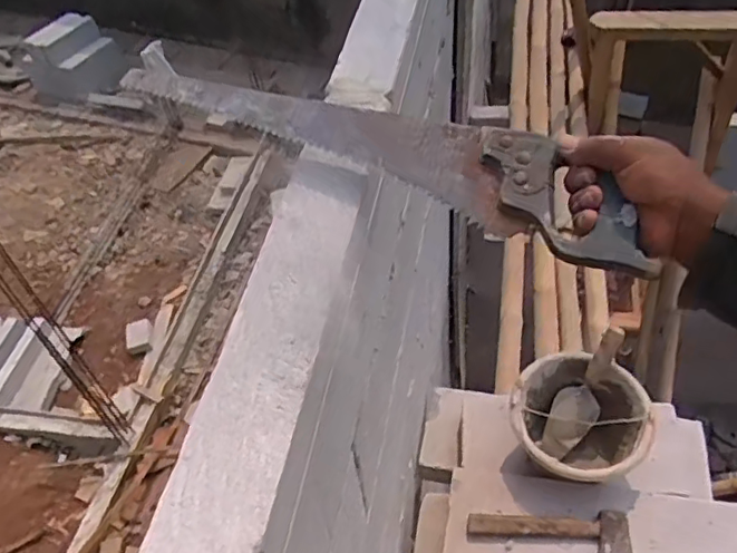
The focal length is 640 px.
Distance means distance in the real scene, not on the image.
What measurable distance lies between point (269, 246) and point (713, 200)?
1.138 feet

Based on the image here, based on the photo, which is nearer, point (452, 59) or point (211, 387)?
point (211, 387)

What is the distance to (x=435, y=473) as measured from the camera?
1.415 m

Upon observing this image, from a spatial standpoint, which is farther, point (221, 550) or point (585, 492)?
point (585, 492)

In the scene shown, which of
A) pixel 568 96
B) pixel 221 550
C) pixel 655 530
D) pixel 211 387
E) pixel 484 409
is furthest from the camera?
pixel 568 96

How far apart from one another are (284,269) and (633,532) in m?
0.906

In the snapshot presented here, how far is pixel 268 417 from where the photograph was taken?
444mm

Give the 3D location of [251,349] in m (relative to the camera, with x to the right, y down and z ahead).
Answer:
(-0.087, 0.054, 0.487)

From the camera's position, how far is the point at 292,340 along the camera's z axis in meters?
0.487

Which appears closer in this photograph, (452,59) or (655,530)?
(655,530)

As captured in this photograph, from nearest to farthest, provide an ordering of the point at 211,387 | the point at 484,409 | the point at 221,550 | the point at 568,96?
the point at 221,550 < the point at 211,387 < the point at 484,409 < the point at 568,96

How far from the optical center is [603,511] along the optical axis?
3.700 ft

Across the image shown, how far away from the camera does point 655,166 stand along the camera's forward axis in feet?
1.479

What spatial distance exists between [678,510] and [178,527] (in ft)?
3.403

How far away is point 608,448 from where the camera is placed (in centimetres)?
125.0

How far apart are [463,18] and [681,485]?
3.713 feet

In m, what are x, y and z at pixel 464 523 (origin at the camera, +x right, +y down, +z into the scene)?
(0.170, 0.438, 1.134)

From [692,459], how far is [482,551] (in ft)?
1.723

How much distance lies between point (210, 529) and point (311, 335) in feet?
0.501

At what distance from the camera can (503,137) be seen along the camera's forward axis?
20.57 inches

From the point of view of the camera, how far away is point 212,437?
441 millimetres

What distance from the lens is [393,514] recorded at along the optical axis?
123.4cm

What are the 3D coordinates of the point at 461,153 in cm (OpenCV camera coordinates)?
(7.8, -10.4, 53.9)
